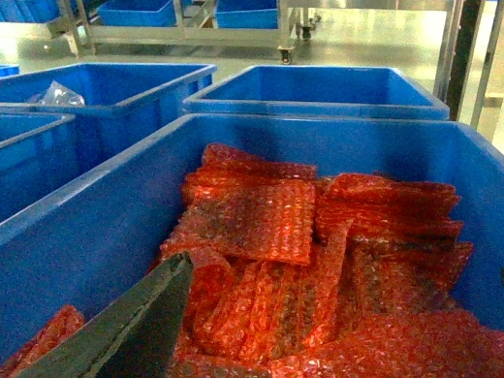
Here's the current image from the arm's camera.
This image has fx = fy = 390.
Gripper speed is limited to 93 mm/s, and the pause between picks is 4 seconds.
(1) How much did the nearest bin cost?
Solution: I can't tell the bin's cost from a photo.
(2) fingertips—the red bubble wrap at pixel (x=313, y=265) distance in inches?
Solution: 9.9
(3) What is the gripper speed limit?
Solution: 93 mm/s
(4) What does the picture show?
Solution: It shows a blue bin full of crinkly red packages, with other blue bins around it and part of a dark gripper in view.
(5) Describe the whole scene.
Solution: A large blue bin in front holds a pile of shiny, wrinkled red packages. More blue bins stand beside and behind it, and one on the left has something clear and crumpled in it. A dark gripper finger reaches in from the lower left.
